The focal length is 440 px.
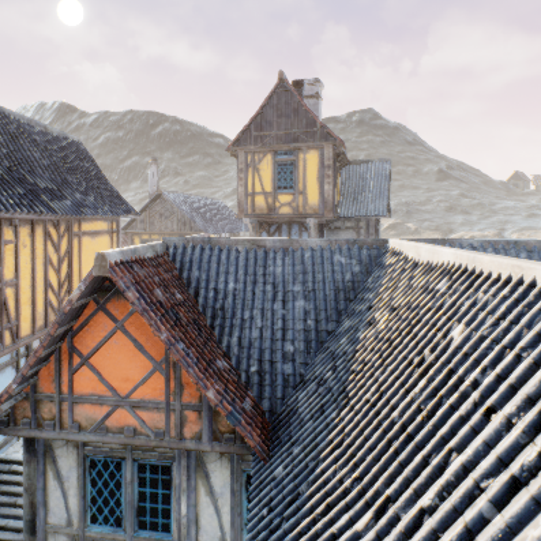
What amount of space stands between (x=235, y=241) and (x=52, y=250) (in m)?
5.07

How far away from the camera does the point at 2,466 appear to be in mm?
9512

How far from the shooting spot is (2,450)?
9.82 meters

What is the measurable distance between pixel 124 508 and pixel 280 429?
130 inches

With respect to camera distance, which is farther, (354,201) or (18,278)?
(354,201)

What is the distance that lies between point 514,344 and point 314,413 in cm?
306

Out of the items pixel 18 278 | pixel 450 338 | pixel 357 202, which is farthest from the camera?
pixel 357 202

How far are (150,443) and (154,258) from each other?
3134 millimetres

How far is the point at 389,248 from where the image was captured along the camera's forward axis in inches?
341

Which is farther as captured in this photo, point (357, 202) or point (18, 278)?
point (357, 202)

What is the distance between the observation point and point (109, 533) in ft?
25.1

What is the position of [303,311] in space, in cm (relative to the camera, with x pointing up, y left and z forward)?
(-71, -55, 820)

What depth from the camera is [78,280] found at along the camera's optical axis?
12.1 metres

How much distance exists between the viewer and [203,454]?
7446 millimetres

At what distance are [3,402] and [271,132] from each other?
15.2 metres

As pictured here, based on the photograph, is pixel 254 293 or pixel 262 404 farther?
pixel 254 293

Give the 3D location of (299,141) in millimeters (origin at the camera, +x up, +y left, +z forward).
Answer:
(5550, -1164, 18416)

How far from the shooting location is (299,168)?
18.5 meters

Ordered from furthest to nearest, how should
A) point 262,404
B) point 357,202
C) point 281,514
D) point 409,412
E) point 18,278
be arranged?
1. point 357,202
2. point 18,278
3. point 262,404
4. point 281,514
5. point 409,412

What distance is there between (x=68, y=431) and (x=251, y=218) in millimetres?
13451

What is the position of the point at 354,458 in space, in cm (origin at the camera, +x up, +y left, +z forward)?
(-173, -76, 442)

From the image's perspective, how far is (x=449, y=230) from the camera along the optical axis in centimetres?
8299

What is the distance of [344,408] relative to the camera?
5489mm
